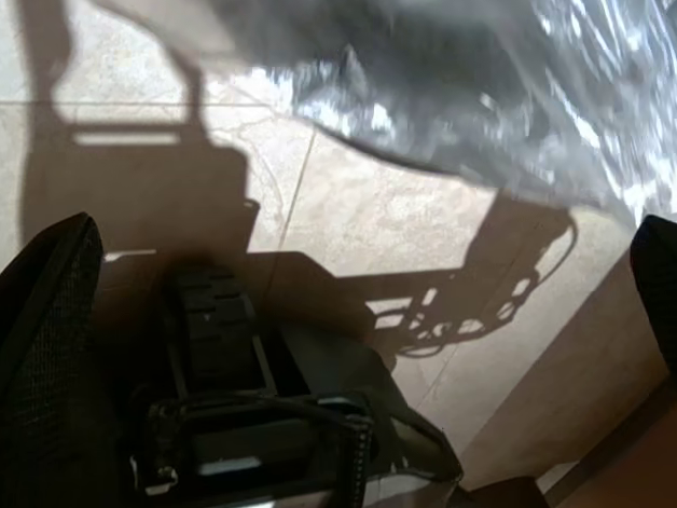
<question>What's the distance between pixel column 304, row 186 and pixel column 143, row 156, in m? Roughly is fine.</question>
<answer>Estimated: 0.15 m.</answer>
<question>Let me know the depth of pixel column 212, row 243. [m] Roughly is fine.</question>
<answer>Roughly 0.65 m.</answer>
<question>What distance is pixel column 304, row 186 from the camera at, in m? Roughly is fine.</question>
<answer>Approximately 0.63 m.</answer>
<question>Which is nearer in depth, pixel column 118, row 361 or pixel column 9, row 208?</question>
<answer>Looks like pixel column 9, row 208.</answer>
